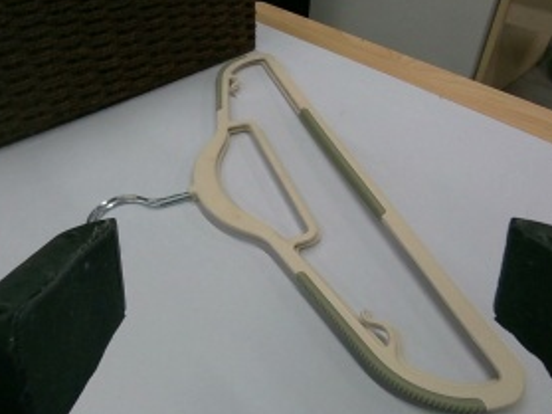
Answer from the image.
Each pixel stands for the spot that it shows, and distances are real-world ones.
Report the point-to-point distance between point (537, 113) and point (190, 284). 39.8 cm.
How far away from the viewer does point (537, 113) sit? 44.9 cm.
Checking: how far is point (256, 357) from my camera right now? 23.5 cm.
